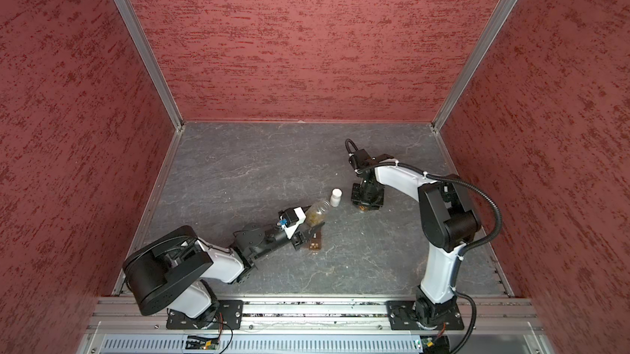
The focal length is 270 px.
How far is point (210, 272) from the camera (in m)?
0.55
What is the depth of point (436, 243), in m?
0.55
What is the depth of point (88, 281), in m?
0.75
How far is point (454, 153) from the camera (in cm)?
116.0
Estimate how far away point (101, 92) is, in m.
0.79
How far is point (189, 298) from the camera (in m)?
0.57
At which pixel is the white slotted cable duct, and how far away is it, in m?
(409, 343), 0.723 m
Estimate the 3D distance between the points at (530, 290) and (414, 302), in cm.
34.1
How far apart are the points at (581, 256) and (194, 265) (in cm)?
86.9
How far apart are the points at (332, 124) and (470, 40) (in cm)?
59.7
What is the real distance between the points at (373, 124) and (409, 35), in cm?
41.4
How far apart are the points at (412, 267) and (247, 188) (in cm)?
62.0
